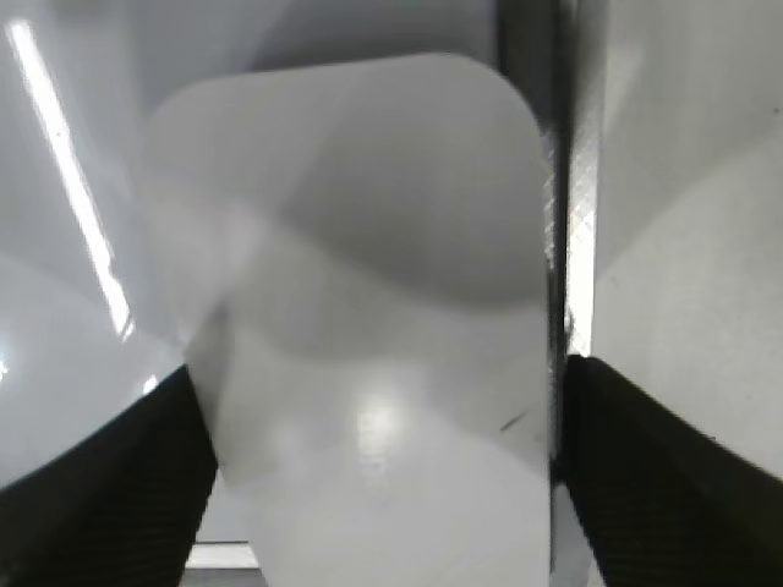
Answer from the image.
### What is the Euclidean distance from the gripper fingertips to the eraser at pixel <368, 344>? Use centimeters.
3.0

